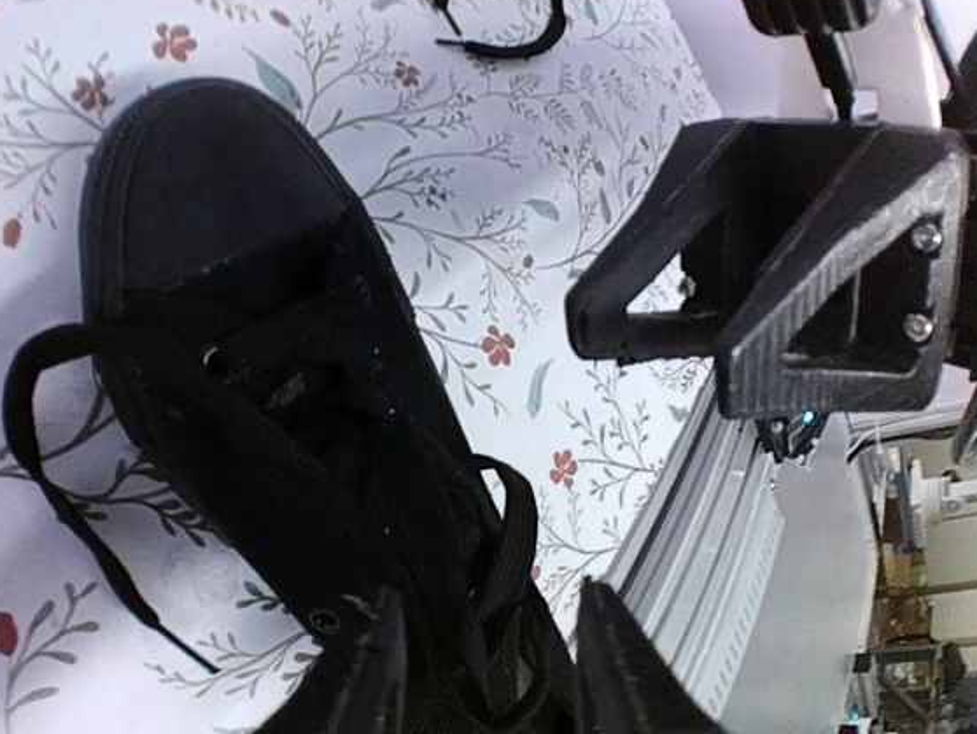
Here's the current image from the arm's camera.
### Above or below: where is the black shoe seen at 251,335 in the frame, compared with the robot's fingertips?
Above

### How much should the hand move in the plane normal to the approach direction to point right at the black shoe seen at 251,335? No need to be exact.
5 centimetres to the left; 3 centimetres up

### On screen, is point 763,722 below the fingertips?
Yes

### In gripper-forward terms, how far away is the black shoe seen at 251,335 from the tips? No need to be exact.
About 4 centimetres

